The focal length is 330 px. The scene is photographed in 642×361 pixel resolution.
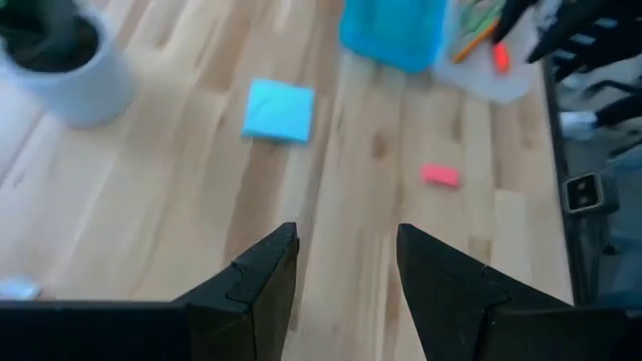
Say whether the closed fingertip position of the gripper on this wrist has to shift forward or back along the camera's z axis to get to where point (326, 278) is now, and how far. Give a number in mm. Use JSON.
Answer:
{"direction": "forward", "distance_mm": 238}

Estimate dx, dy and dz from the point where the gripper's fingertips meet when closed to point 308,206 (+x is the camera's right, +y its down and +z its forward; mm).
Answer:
(-27, 6, 261)

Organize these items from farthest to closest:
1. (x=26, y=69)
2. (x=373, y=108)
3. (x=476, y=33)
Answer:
(x=476, y=33) > (x=373, y=108) > (x=26, y=69)

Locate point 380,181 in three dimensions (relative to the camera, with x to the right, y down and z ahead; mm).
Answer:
(70, -3, 399)

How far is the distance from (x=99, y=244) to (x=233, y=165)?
0.498 ft

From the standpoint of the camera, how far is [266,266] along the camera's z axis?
0.240 feet

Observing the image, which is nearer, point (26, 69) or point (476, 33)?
point (26, 69)

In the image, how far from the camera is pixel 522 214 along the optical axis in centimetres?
42.0

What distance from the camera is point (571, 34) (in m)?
0.260

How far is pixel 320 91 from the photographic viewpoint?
429 millimetres

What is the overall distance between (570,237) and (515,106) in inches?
7.82

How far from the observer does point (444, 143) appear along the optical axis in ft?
1.429

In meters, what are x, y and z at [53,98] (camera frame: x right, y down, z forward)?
(-0.261, -0.082, 0.311)

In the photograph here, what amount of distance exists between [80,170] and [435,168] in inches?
15.94

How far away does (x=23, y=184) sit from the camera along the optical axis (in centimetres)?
32.2

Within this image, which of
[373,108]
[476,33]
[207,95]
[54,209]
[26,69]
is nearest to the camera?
[26,69]

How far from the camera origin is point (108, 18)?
41.2 centimetres

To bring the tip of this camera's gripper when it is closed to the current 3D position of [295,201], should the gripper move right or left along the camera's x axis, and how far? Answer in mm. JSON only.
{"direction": "left", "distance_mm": 42}

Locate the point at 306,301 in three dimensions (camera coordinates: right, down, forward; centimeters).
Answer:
(-1.7, 12.1, 33.5)

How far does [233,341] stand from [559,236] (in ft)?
1.616

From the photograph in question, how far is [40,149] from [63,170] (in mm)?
35

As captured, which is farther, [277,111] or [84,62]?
[277,111]

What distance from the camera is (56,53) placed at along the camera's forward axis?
30.1cm

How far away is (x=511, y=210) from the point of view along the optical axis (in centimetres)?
41.9

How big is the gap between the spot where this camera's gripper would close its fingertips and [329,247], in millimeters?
255

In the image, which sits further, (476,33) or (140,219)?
(476,33)

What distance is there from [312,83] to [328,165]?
11.9 centimetres
